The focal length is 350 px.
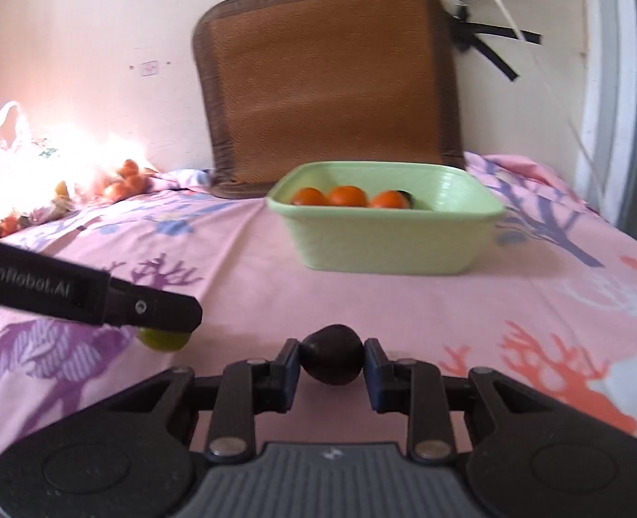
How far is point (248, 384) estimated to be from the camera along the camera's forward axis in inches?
3.23

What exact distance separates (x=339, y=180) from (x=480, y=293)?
206 mm

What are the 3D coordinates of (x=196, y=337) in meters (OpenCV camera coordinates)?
(-0.072, 0.046, 0.193)

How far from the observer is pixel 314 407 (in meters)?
0.15

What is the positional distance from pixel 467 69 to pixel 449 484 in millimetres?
559

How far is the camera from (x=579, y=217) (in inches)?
13.18

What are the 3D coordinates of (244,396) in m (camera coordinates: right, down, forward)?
(-0.018, 0.032, 0.076)

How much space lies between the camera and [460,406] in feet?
0.27

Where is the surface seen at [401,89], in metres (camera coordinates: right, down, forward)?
(0.119, -0.247, 0.452)

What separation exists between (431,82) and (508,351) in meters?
0.42

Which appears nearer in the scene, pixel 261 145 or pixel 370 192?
pixel 370 192

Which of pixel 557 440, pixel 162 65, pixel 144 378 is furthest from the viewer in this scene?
pixel 162 65

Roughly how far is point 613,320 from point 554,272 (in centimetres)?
7.2

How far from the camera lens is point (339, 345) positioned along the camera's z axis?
0.13 meters

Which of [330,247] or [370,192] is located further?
[370,192]

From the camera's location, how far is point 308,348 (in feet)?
0.44

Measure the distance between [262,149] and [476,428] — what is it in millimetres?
509

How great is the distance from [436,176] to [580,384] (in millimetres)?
259

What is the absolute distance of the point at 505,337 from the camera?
0.590 ft

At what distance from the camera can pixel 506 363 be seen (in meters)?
0.16

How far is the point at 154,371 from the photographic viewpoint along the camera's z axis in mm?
167

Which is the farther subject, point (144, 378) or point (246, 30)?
point (246, 30)

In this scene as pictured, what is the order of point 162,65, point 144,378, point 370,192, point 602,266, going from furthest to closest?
point 162,65 > point 370,192 > point 602,266 > point 144,378
